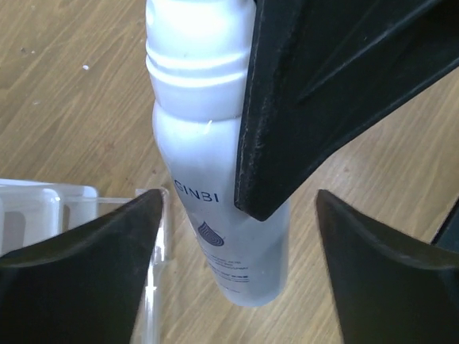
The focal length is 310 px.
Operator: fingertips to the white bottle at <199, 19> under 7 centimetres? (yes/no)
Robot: No
